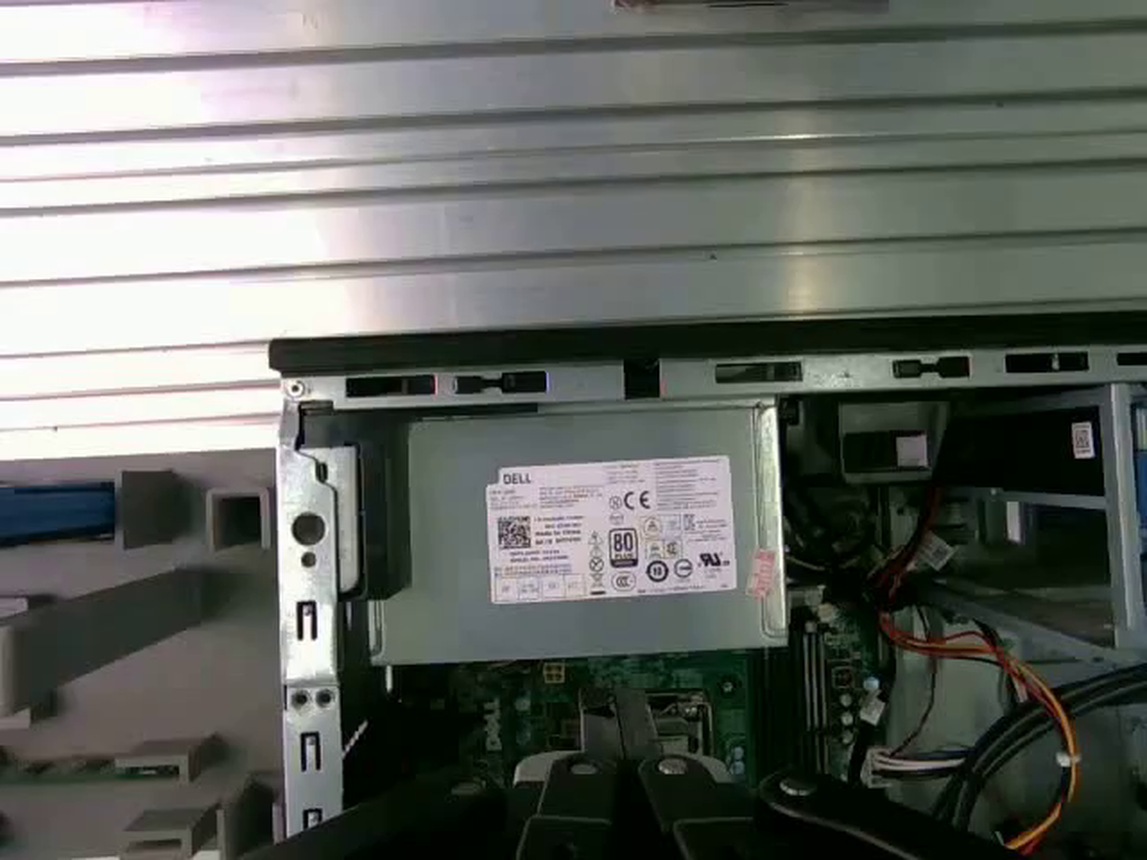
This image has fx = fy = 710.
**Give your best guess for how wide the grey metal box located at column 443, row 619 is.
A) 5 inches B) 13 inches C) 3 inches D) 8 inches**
C)

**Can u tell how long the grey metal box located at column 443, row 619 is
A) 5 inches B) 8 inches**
A)

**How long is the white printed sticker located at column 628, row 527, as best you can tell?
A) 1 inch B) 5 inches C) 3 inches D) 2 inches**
C)

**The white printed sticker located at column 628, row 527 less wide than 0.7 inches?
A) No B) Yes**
A)

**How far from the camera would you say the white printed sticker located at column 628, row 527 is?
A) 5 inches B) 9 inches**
B)

